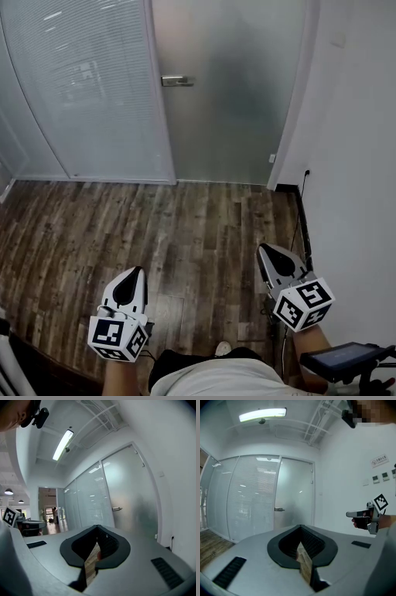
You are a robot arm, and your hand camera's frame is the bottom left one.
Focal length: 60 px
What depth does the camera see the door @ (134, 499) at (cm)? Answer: 110.6
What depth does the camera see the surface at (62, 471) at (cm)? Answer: 302.7
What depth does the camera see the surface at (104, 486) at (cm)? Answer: 147.9
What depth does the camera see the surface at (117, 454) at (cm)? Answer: 138.1
